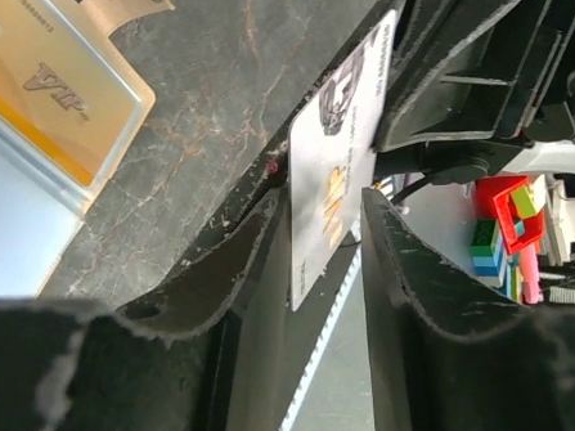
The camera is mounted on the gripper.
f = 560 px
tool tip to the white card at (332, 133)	1.8cm.
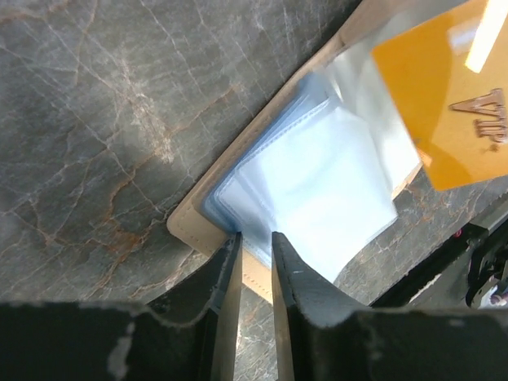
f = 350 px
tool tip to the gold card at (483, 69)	10.1cm.
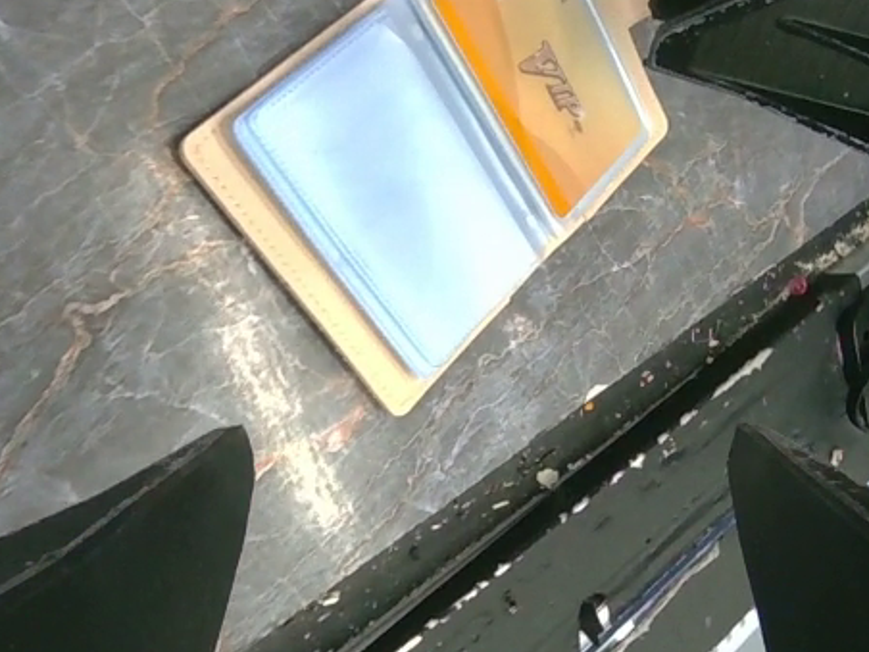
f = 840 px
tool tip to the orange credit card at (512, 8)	17.2cm.
